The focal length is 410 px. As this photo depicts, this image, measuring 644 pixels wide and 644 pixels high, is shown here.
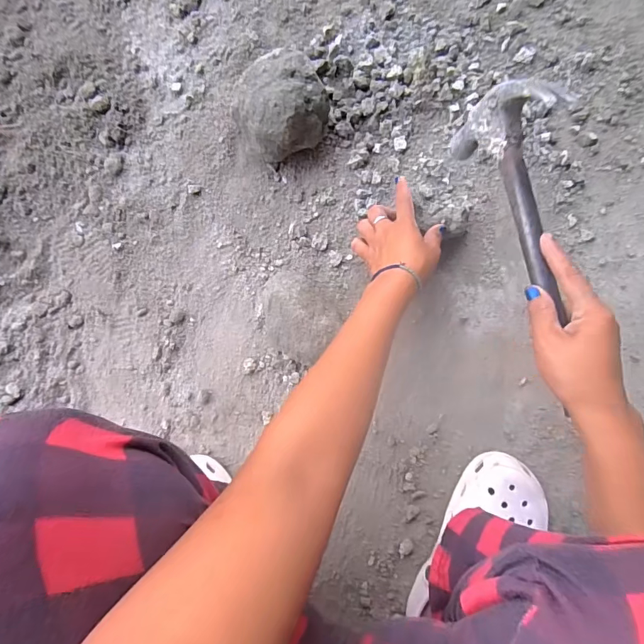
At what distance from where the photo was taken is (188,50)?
56.3cm

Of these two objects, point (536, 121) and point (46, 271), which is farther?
point (46, 271)

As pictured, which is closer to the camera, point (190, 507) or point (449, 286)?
point (190, 507)

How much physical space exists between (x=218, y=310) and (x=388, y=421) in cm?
26.3

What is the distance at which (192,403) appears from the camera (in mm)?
536

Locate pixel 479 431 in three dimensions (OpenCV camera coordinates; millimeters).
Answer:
(194, 134, 504)

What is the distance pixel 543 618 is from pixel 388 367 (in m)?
0.36

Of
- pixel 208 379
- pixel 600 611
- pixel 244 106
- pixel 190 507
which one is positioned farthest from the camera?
pixel 208 379

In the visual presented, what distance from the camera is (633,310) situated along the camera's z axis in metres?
0.49

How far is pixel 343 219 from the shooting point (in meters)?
0.53

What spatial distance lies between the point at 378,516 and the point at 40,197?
0.62m

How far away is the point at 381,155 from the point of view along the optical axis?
52.6 centimetres

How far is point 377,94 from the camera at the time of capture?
52.2cm

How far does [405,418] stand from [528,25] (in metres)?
0.52

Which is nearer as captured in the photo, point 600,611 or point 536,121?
point 600,611

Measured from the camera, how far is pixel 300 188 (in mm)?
539

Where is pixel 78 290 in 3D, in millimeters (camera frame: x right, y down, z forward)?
(-334, -43, 561)

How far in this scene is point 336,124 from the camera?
0.53m

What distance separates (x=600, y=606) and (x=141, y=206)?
0.60m

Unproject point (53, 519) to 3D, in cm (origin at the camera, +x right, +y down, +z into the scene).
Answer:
(-11.7, 8.6, 17.8)

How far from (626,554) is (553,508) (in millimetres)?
360

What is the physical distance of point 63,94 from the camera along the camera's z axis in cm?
57.2

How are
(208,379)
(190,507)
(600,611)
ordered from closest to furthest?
(600,611) < (190,507) < (208,379)
